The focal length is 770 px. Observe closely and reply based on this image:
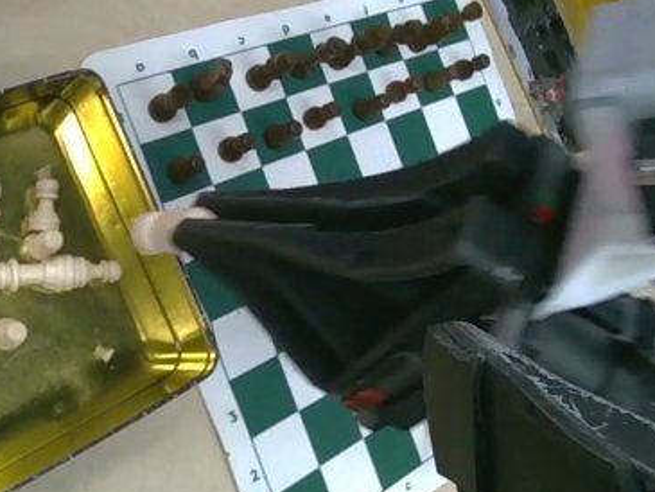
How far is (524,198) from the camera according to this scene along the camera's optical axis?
0.745 ft

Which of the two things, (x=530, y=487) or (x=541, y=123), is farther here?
(x=541, y=123)

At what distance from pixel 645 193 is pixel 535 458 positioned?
0.312 feet

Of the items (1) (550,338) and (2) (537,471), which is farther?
(1) (550,338)

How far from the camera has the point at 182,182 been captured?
446 mm

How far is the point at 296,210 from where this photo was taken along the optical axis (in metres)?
0.264

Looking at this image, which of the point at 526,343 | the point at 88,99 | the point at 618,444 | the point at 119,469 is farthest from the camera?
the point at 119,469

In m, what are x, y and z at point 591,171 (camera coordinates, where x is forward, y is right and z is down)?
(0.186, 0.061, -0.018)

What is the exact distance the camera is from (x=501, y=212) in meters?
0.216

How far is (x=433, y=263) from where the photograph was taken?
0.696 feet

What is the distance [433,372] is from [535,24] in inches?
19.97

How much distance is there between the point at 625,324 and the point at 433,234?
68 millimetres

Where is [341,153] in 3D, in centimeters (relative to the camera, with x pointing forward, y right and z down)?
(52.1, 0.8, -6.2)

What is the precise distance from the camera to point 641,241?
0.611ft

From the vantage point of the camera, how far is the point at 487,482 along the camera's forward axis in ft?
0.406

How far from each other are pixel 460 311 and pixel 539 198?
40 millimetres

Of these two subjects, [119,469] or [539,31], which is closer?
[119,469]

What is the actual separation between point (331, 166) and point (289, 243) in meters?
0.271

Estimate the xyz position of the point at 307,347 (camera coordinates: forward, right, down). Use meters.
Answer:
(0.269, -0.008, 0.035)

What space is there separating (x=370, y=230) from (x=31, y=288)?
0.217 m

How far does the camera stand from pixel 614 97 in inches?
6.74

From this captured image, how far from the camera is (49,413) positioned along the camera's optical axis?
38.8 cm

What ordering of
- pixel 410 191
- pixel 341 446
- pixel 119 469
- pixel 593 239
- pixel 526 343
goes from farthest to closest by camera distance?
pixel 341 446, pixel 119 469, pixel 410 191, pixel 526 343, pixel 593 239
